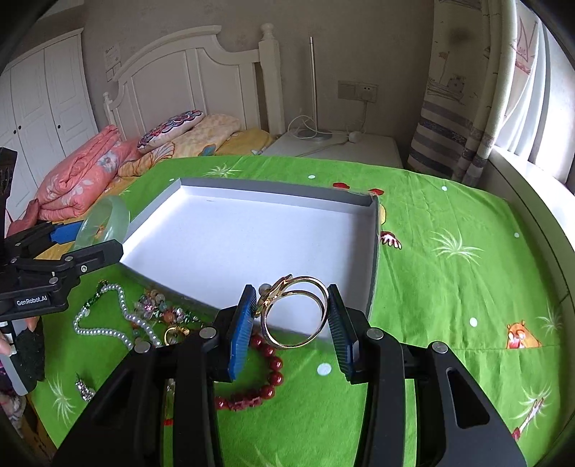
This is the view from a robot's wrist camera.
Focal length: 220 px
From the camera, how far is the point at (284, 99)? Report lengths in centimeters. Return JSON.
=> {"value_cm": 90.2}
From the camera, how far is the point at (245, 74)? Report lengths in centimeters. Return JSON.
=> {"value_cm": 82.8}
From the camera, how far is the point at (216, 137)? Report lengths in centimeters. Return JSON.
=> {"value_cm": 87.9}
From the camera, how far is the point at (182, 184)? Report lengths in centimeters. Return JSON.
=> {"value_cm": 31.4}
From the camera, how far is the point at (380, 64)? Report lengths in centimeters. Return JSON.
=> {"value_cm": 66.4}
From the camera, how far is the point at (319, 345)? Report lengths in centimeters. Return JSON.
=> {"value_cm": 14.8}
